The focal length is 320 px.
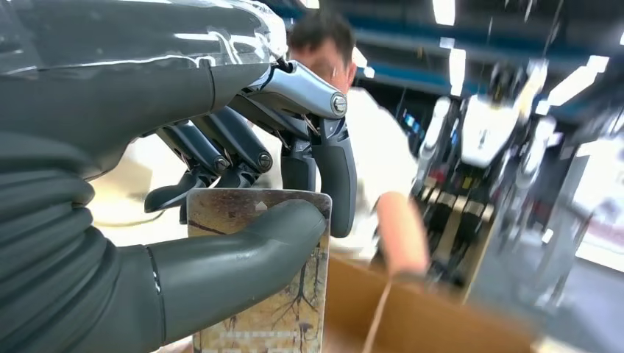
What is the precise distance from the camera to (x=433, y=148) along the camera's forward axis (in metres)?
2.035

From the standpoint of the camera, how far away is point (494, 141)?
181.9cm

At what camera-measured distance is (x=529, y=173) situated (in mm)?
1787
